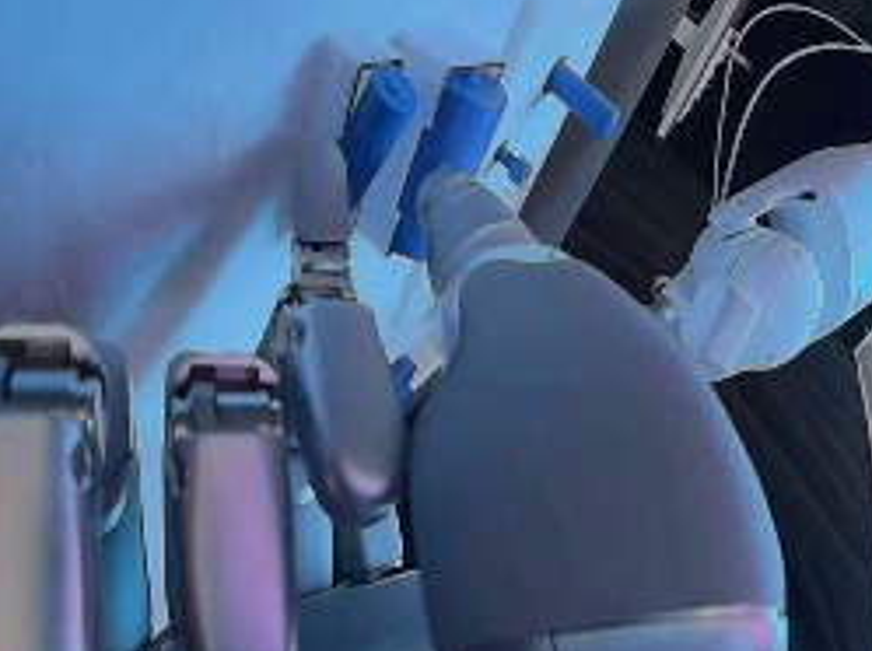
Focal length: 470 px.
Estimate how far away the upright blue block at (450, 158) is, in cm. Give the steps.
True span ≈ 2.2 cm
Edges: (417, 145), (479, 170)
Span in pixels = √((479 - 417)² + (170 - 145)²) = 67 px
Depth = focal length · true span / span in pixels = 470 · 2.2 / 67 = 15.4 cm
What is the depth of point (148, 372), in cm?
13.5
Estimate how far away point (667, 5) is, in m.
0.43
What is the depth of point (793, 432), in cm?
143.4
